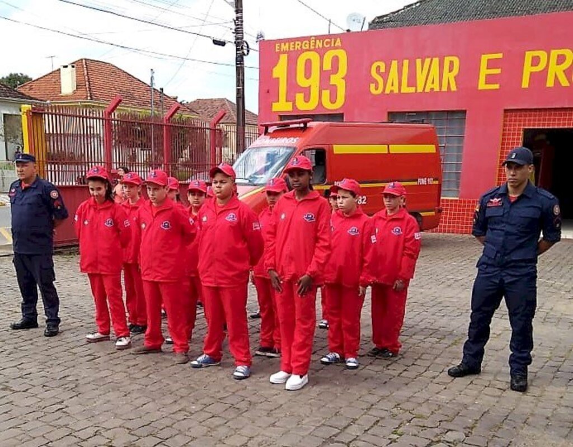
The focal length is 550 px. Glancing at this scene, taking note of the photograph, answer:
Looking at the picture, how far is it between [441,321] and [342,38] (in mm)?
10387

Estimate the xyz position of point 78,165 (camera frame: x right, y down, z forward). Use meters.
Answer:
(-4.27, -1.20, 11.33)

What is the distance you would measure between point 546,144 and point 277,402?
15.3 m

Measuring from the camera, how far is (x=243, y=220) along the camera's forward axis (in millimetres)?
4730

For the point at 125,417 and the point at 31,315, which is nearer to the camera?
the point at 125,417

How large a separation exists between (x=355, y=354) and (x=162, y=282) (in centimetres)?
189

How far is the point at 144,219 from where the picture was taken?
5215 millimetres

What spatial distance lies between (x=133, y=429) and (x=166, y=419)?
0.25 m

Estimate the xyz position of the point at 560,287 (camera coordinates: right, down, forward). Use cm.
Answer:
(423, 98, 851)

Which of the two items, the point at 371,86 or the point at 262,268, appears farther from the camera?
the point at 371,86

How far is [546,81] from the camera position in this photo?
12.7 metres

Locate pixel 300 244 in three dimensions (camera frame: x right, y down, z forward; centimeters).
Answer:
(12, 17, 450)

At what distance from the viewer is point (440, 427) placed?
12.8 ft

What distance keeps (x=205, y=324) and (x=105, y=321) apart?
3.83 feet

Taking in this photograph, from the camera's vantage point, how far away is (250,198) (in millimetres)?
9250

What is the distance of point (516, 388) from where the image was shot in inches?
177

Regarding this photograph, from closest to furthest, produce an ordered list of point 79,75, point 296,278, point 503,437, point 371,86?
point 503,437, point 296,278, point 371,86, point 79,75

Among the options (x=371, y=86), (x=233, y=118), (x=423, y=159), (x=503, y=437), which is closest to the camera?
(x=503, y=437)

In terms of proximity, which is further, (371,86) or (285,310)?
(371,86)

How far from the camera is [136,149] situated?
12.4 meters

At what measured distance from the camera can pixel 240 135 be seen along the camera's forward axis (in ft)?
53.3

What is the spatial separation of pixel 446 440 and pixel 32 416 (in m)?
2.94

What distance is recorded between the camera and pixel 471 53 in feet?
44.4
